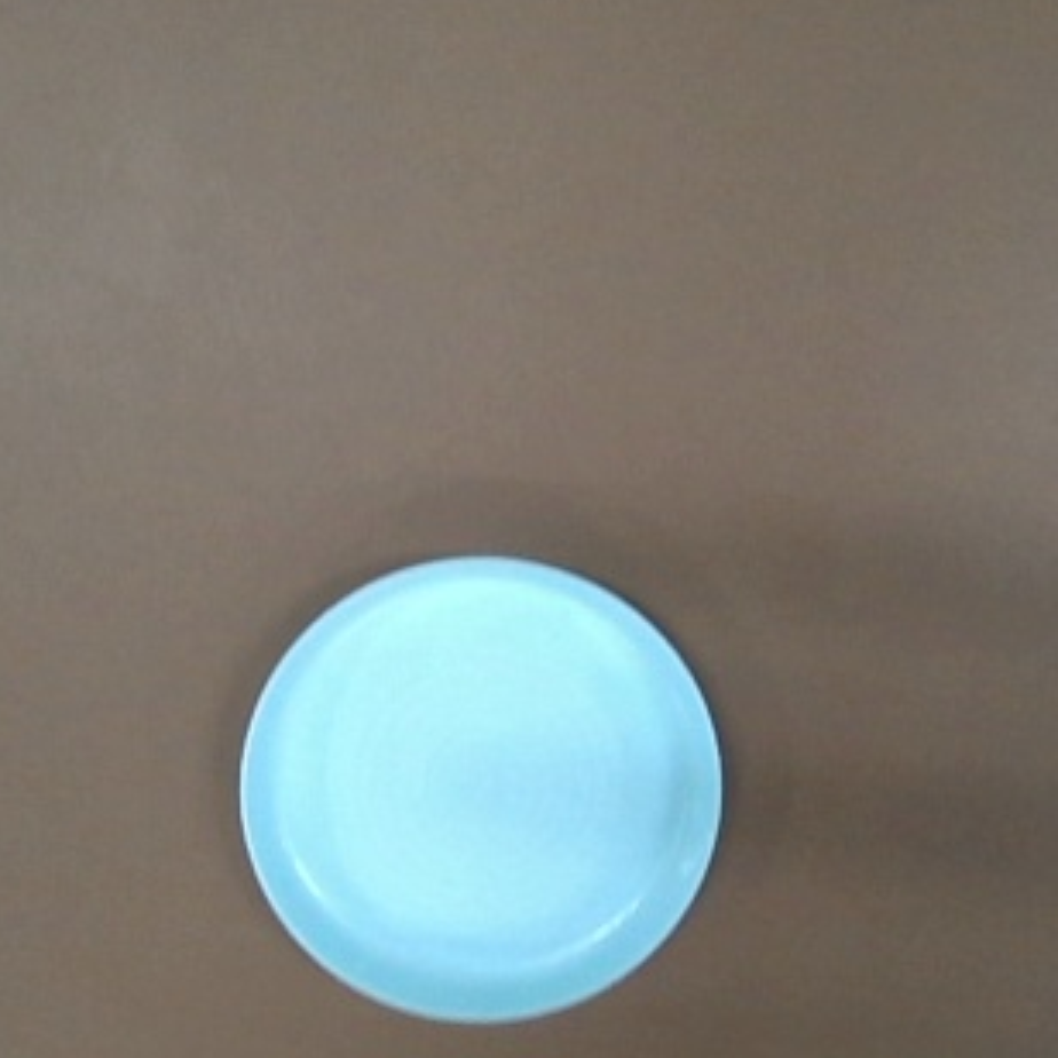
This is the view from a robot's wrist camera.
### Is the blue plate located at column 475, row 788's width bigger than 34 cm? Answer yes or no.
No.

